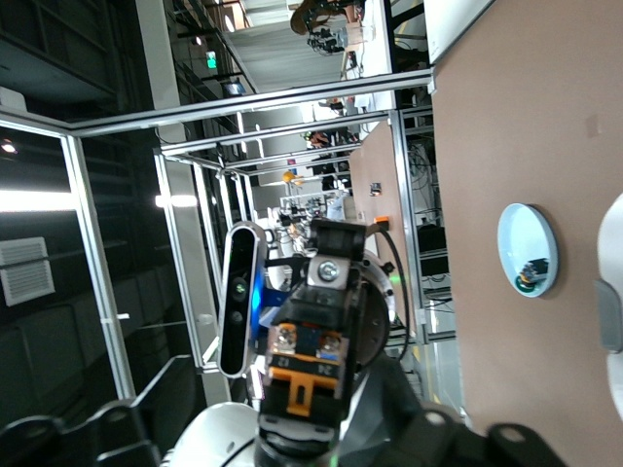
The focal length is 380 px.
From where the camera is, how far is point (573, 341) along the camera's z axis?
649mm

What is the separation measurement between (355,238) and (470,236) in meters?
0.940

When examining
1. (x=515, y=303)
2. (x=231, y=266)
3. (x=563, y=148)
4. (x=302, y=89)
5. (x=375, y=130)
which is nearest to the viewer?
(x=231, y=266)

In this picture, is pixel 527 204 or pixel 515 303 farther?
pixel 515 303

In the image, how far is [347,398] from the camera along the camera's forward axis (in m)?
0.193

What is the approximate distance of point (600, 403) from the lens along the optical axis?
605mm

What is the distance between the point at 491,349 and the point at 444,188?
50.8cm

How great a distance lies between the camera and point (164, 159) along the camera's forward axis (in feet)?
6.387

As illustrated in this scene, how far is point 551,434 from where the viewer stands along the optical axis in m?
0.768

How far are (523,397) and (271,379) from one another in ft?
2.990

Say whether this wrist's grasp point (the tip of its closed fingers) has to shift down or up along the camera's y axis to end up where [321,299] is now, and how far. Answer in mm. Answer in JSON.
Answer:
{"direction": "up", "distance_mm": 26}

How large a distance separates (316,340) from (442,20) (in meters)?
1.106

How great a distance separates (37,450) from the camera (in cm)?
9.6

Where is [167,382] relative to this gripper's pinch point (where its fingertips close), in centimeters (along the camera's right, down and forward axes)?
(-4.0, -0.8, -3.3)

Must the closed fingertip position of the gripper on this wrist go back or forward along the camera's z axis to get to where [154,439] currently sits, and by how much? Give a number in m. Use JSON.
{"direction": "back", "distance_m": 0.048}

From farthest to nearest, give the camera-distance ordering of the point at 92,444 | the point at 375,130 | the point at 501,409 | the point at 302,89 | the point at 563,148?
the point at 375,130 → the point at 302,89 → the point at 501,409 → the point at 563,148 → the point at 92,444

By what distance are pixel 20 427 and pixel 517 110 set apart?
836 millimetres

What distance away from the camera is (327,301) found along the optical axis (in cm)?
20.0

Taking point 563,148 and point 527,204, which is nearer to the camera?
point 563,148

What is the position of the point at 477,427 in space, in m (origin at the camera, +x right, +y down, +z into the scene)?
(0.540, 0.637, 1.234)

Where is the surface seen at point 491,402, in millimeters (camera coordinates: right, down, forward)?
(512, 485, 1081)

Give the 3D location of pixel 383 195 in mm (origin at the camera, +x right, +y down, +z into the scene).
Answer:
(446, -259, 2442)

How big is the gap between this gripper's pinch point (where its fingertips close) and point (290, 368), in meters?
0.021

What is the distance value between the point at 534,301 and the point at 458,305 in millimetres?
505

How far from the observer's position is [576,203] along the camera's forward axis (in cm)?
59.4

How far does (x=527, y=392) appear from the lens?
2.781 feet
